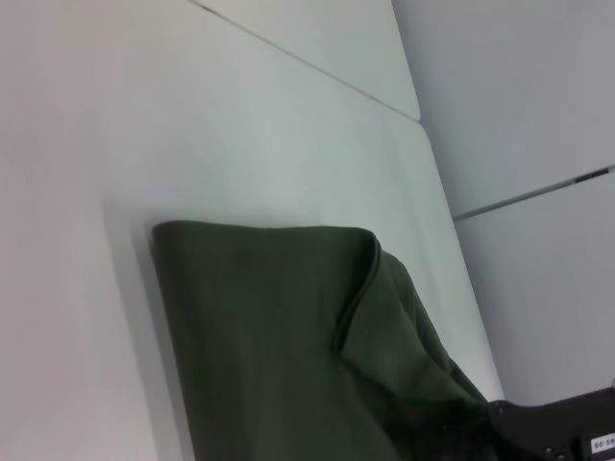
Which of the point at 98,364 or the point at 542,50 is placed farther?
the point at 542,50

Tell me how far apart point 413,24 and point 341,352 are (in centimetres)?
56.8

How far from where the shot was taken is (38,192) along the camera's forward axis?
0.28 m

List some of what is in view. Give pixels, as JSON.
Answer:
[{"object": "shirt", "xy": [269, 327]}]

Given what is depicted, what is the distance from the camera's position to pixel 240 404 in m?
0.32

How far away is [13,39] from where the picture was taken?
11.47 inches

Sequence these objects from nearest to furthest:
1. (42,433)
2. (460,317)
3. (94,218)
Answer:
(42,433) < (94,218) < (460,317)

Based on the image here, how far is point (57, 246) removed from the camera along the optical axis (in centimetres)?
27.8

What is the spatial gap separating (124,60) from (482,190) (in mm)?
550

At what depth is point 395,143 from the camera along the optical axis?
0.69 meters

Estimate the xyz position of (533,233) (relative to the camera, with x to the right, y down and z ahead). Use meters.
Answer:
(0.294, 0.000, 0.746)

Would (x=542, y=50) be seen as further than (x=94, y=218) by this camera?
Yes

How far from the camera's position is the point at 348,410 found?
40.5 centimetres

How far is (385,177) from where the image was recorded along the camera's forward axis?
2.109 ft

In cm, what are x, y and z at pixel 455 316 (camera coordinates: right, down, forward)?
(18.4, 9.8, 69.9)

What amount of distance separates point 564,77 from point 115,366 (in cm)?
65.3

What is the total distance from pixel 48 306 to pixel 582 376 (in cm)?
66.2

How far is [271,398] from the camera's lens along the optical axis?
34.7 cm
